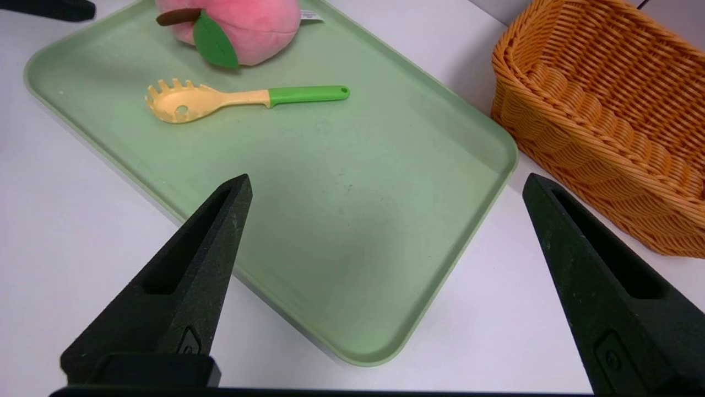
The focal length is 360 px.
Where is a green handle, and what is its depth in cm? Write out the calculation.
Location: (326, 92)
Edge pixels: (269, 98), (348, 90)
Size in pixels = sqrt((348 - 269)^2 + (98 - 90)^2) = 79 px
Real size: about 7.5 cm
Distance = focal length * real size / size in pixels = 360 * 7.5 / 79 = 34.2 cm
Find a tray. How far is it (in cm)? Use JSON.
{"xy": [380, 167], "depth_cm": 32.6}
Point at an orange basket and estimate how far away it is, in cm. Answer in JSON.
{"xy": [598, 105], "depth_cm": 40.4}
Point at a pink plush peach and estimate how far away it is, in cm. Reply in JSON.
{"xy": [258, 22], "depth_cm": 29.1}
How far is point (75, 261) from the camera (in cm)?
25.1
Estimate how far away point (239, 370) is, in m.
0.242
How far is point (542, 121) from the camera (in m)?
0.303
